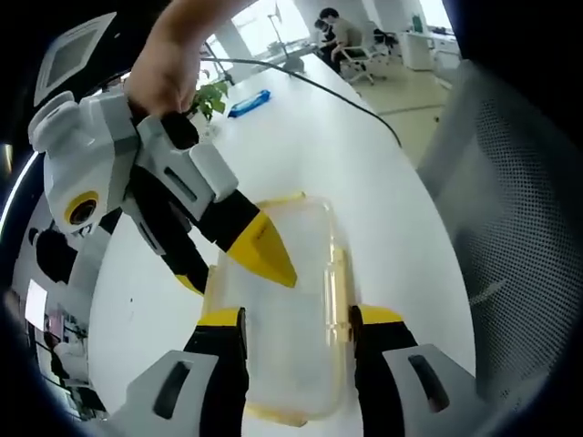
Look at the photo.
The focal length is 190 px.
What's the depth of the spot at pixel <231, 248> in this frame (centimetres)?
The depth is 10.2 cm.
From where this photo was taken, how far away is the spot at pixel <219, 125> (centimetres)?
67.7 cm from the camera.
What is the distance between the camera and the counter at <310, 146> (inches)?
13.3 in from the camera.
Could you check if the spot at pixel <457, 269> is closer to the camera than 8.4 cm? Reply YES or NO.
NO
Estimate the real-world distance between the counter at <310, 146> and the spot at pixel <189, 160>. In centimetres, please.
~28.9 cm
